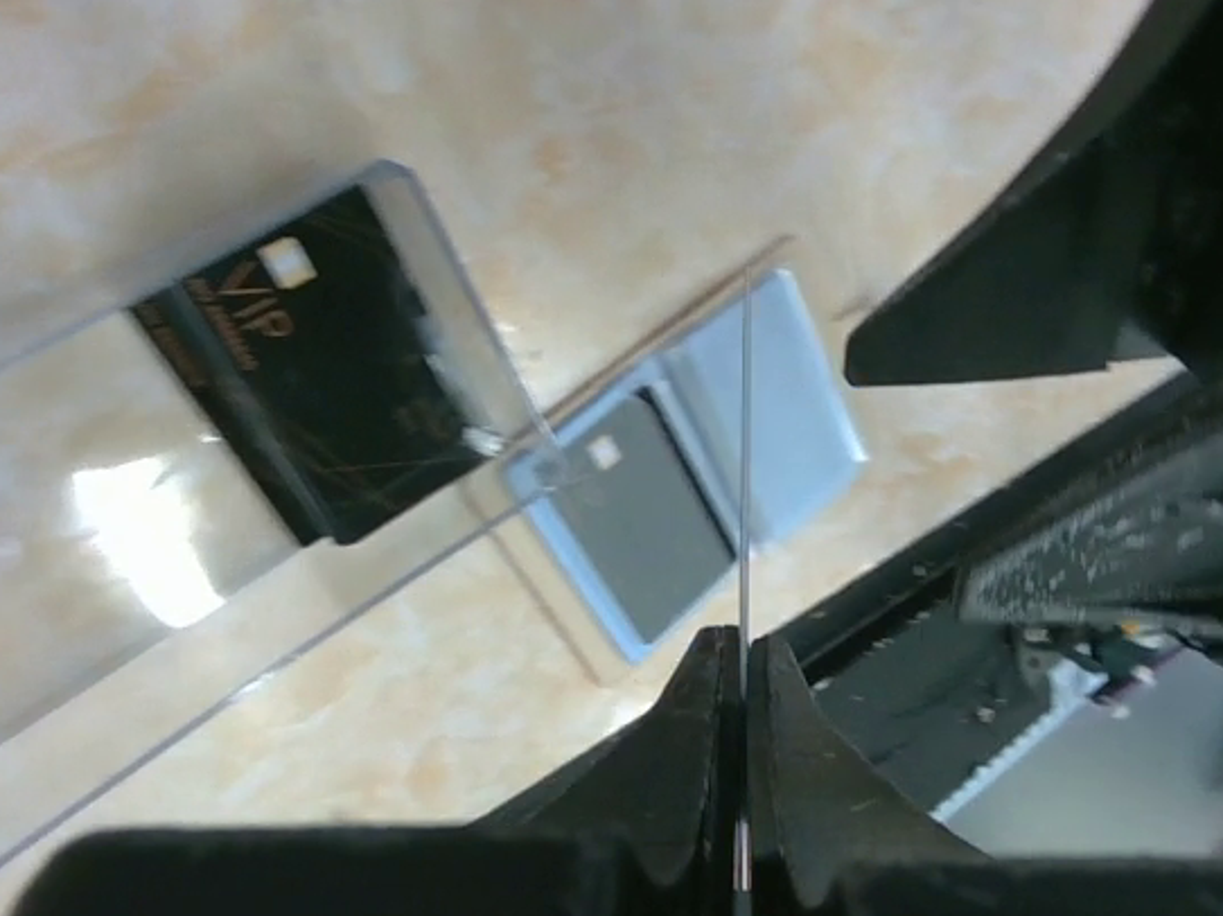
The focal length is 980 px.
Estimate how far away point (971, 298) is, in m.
0.202
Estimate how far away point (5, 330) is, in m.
0.243
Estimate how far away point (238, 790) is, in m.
0.307
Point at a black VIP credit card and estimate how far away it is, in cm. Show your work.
Position in the image: (289, 332)
Edge pixels: (244, 244), (390, 517)
Span in pixels = sqrt((390 - 244)^2 + (517 - 244)^2) = 310 px
True span ≈ 8.1 cm
Depth = focal length * true span / span in pixels = 980 * 8.1 / 310 = 25.6 cm
